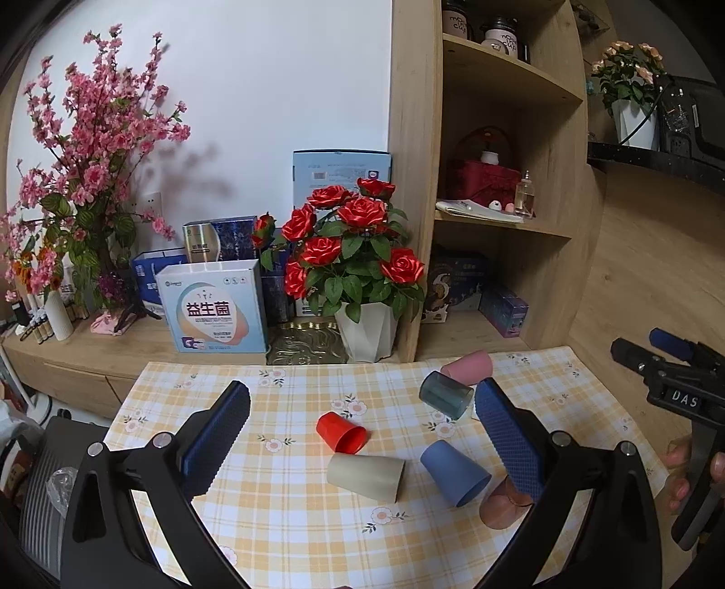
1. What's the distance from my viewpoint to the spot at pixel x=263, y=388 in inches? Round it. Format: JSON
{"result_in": 22}
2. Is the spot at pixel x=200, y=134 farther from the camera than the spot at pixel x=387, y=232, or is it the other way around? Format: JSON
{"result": "spot at pixel x=200, y=134"}
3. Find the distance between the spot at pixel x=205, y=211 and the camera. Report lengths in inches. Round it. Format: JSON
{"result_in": 31}
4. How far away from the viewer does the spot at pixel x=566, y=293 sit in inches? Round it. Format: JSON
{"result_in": 25}
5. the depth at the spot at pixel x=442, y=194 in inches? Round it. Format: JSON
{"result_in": 31}
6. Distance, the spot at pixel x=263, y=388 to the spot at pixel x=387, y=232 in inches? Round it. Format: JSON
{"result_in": 16}
